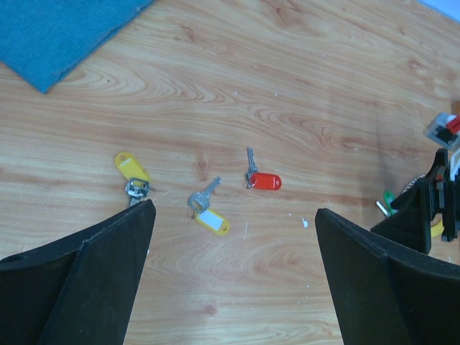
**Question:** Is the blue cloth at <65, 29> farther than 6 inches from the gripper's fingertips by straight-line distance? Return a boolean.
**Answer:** true

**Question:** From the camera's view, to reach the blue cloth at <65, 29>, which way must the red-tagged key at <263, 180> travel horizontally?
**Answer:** left

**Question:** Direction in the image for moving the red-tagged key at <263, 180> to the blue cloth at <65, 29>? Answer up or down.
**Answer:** up

